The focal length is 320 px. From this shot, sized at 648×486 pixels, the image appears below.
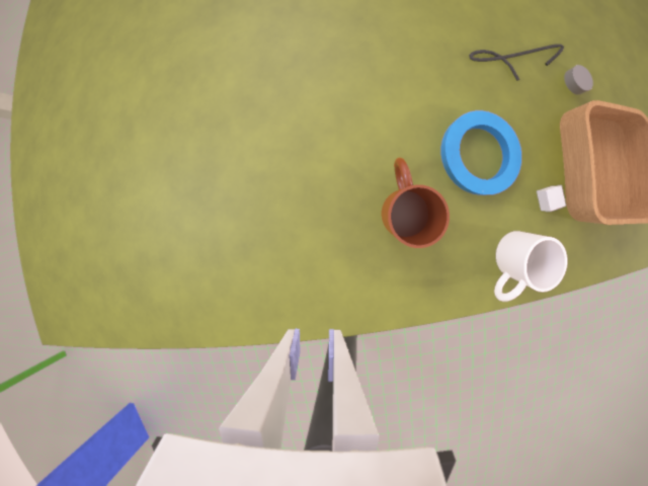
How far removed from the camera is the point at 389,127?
0.41 m

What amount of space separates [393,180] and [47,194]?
675 mm

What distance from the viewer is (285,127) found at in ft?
1.40

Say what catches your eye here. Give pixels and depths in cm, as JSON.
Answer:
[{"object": "cylinder", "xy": [578, 80], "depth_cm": 34.1}, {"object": "cube", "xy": [551, 198], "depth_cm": 36.9}, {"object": "mug", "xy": [414, 211], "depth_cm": 41.8}, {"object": "bin", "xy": [612, 163], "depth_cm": 37.0}]

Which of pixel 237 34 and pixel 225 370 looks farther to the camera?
pixel 225 370

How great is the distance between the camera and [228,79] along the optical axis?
0.43m

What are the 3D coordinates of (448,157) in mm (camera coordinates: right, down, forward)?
(161, -111, 386)

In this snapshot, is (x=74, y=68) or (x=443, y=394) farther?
(x=443, y=394)

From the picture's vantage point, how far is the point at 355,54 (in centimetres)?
40.3

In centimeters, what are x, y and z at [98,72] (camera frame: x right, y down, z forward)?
(-43.1, -32.7, 44.7)

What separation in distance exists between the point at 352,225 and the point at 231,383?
49.77 inches

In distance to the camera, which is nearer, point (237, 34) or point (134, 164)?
point (237, 34)

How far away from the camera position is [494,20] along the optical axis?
37.0cm

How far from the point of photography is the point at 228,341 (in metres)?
0.47

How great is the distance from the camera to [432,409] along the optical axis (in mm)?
1292

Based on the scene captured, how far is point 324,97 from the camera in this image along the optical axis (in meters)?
0.42

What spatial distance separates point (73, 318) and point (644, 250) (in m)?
1.13

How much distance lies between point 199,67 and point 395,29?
0.30 meters
